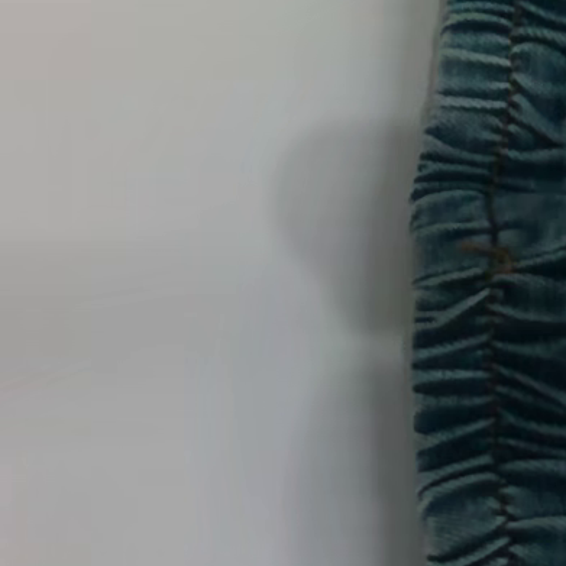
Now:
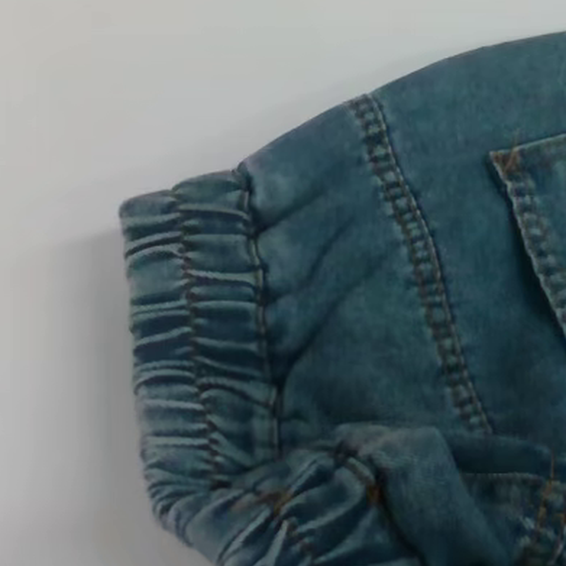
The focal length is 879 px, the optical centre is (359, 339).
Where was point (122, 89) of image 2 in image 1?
out of view
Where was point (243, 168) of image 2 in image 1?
out of view
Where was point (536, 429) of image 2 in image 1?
out of view
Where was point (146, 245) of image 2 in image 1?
out of view
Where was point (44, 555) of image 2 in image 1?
[328, 182]
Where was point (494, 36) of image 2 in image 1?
out of view
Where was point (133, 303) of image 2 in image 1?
out of view
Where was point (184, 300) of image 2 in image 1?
out of view
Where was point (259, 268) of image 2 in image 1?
out of view
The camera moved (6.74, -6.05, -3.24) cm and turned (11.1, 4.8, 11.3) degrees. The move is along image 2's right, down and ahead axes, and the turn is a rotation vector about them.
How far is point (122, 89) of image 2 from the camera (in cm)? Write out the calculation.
Match in image 1: out of view, so can't triangulate
Estimated depth ≈ 35.7 cm
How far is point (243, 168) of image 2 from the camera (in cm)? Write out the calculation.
Match in image 1: out of view, so can't triangulate
Estimated depth ≈ 32.2 cm
